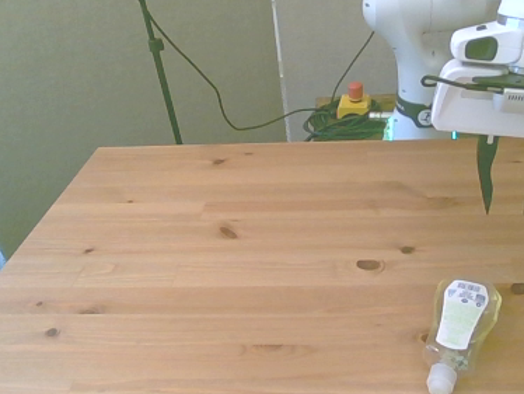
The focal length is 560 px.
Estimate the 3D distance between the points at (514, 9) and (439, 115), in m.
0.129
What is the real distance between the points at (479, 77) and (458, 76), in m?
0.021
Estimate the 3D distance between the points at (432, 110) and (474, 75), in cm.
5.7
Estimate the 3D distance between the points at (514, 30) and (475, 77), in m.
0.060
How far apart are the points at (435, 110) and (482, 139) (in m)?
0.064
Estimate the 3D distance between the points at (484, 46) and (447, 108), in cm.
7.6
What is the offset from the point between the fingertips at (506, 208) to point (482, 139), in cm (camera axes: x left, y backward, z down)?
3.8, 4.1, -7.7
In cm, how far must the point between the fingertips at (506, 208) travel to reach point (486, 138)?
9.5
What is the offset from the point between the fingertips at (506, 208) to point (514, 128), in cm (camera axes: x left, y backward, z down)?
0.8, 5.8, -8.7
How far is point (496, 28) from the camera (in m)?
0.558
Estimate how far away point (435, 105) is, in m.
0.590
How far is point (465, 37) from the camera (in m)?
0.564
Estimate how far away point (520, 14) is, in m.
0.529
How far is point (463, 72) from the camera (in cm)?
56.6
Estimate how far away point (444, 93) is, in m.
0.581
